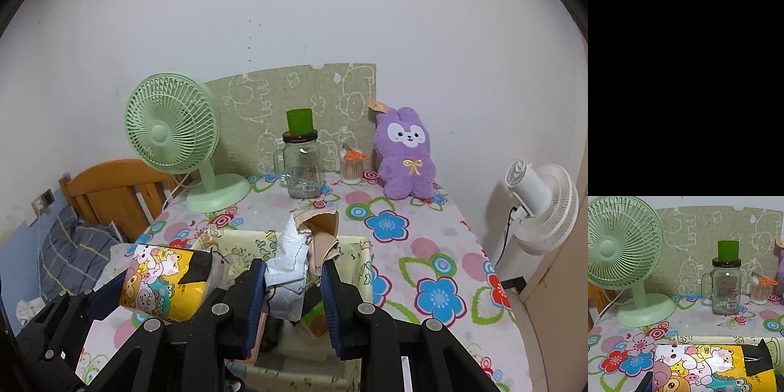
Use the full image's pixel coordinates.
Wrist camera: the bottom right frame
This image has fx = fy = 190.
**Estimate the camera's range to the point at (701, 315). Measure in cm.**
47.8

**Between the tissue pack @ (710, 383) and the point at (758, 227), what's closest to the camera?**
tissue pack @ (710, 383)

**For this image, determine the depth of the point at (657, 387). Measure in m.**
0.091

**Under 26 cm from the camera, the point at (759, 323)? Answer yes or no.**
No

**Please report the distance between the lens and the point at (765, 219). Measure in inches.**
19.3

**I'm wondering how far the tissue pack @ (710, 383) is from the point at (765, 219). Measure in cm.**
53.4

